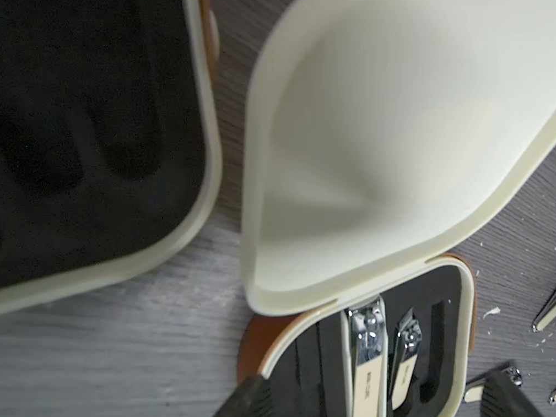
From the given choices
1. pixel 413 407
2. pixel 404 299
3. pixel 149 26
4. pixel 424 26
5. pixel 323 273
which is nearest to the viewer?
pixel 424 26

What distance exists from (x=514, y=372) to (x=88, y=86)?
28.2cm

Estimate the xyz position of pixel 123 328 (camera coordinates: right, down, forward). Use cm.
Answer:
(-4.4, 3.3, 12.7)

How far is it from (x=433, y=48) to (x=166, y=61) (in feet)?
0.205

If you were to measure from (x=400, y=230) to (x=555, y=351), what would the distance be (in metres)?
0.249

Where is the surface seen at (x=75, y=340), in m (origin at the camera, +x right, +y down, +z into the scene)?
(-0.054, 0.034, 0.123)

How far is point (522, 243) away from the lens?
0.197 meters

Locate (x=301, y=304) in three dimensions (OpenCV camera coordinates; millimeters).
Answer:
(8, 28, 118)

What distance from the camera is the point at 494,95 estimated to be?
0.090 m

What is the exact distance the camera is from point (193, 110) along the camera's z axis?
99mm

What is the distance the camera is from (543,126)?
0.351 feet

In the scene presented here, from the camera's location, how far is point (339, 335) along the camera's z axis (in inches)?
5.47

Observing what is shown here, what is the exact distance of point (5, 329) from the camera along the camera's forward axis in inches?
4.59

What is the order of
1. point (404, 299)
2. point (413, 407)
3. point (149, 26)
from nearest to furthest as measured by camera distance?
point (149, 26) → point (404, 299) → point (413, 407)

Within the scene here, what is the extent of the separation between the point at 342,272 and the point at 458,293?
0.075 metres

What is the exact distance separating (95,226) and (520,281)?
8.92 inches

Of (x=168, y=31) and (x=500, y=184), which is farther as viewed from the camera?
(x=500, y=184)

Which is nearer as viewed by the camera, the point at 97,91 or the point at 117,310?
the point at 97,91

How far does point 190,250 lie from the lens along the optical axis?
0.415ft

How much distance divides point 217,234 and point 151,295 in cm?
2.5

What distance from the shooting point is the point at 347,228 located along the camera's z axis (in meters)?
0.110

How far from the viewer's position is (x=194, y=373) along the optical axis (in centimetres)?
14.1
